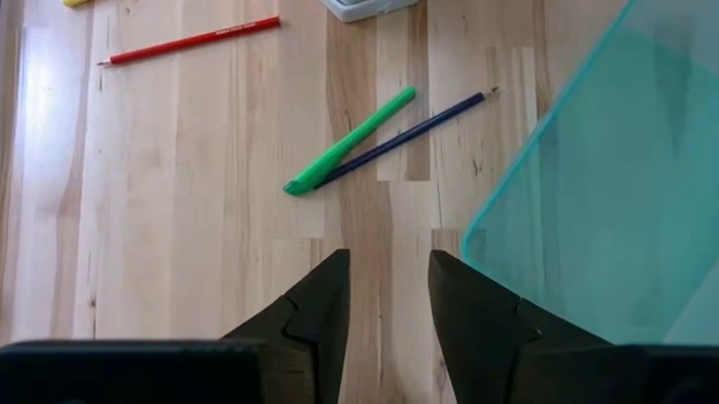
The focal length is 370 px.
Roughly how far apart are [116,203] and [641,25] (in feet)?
1.545

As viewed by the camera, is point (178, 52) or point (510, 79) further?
point (178, 52)

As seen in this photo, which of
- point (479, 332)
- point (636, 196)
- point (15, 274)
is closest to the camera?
point (479, 332)

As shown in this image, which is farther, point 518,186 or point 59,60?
point 59,60

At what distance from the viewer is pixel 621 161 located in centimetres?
29.3

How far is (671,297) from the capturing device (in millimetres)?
280

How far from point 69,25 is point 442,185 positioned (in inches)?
14.81

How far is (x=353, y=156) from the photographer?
0.313 metres

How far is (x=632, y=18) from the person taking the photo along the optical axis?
303 millimetres

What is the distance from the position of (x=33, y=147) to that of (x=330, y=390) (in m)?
0.405

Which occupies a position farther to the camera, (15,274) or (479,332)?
(15,274)

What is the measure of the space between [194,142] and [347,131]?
135mm

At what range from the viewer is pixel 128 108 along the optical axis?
0.336m

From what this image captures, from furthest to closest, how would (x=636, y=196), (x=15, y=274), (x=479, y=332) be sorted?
(x=15, y=274) → (x=636, y=196) → (x=479, y=332)

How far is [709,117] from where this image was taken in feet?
0.953

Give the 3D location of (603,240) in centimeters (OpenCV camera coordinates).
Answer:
(19.2, 3.0, 28.9)

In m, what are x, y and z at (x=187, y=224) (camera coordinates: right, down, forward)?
(-0.148, 0.019, 0.320)

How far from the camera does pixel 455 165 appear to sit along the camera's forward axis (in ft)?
1.001

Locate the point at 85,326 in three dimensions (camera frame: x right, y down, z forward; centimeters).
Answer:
(-23.6, 10.7, 31.9)

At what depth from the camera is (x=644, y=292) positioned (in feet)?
0.927

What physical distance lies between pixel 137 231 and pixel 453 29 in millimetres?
324

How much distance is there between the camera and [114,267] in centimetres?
32.2

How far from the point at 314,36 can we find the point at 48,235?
0.296 meters
